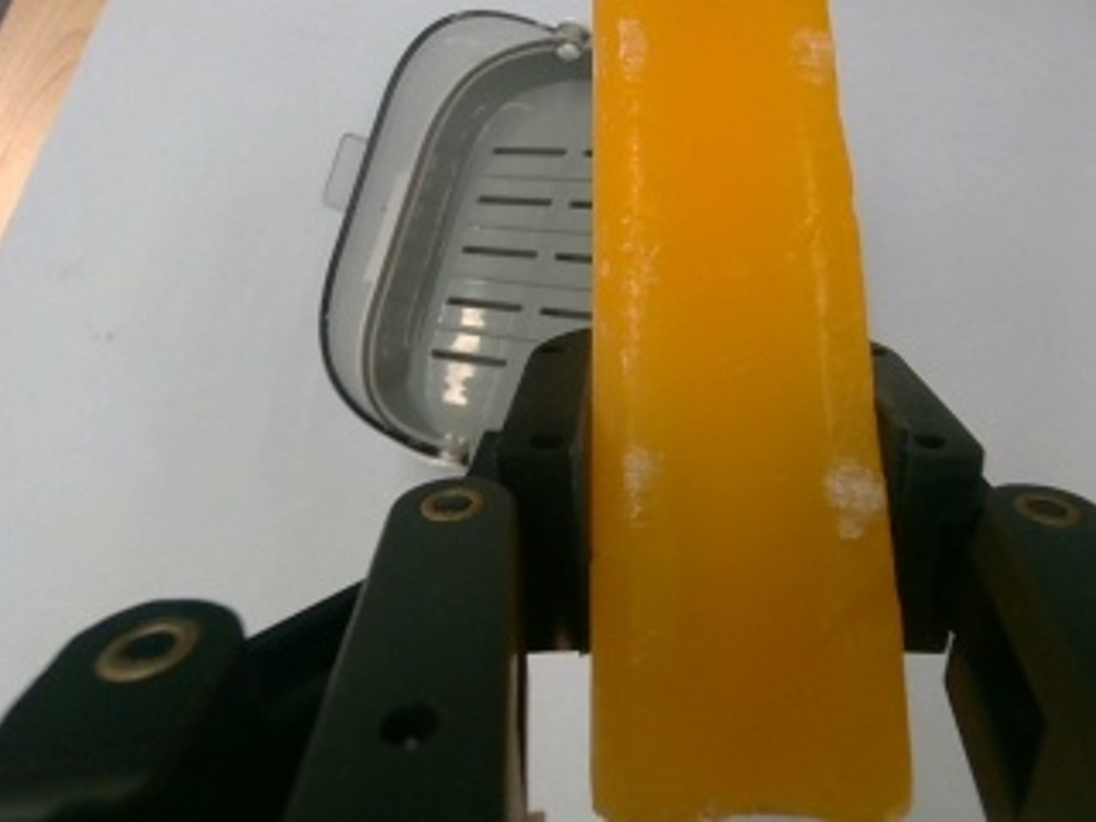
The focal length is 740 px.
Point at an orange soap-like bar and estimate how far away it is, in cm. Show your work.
Pixel: (744, 607)
Opposite edges: (594, 410), (871, 410)
Apparent span = 871 - 594 = 277 px
True span ≈ 3.3 cm
Depth = focal length · true span / apparent span = 740 · 3.3 / 277 = 8.8 cm
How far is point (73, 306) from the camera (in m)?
0.258
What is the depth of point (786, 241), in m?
0.093
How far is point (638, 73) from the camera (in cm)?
10.0
